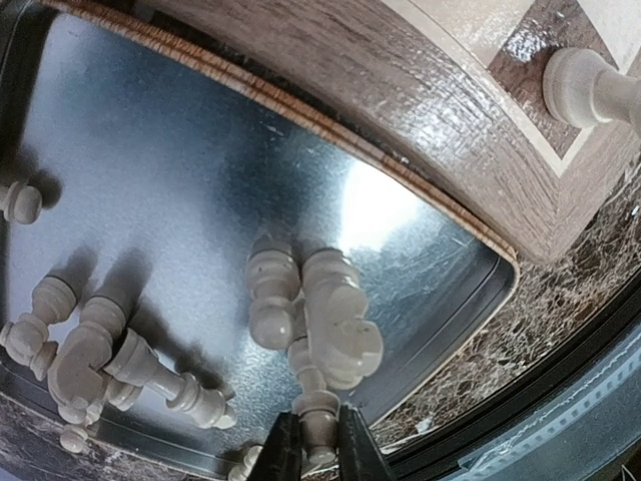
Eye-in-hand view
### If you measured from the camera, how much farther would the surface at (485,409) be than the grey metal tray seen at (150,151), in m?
0.075 m

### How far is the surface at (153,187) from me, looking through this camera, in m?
0.085 m

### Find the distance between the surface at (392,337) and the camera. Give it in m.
0.117 m

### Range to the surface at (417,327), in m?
0.115 m

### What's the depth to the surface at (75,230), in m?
0.088 m

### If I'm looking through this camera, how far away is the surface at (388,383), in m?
0.129 m

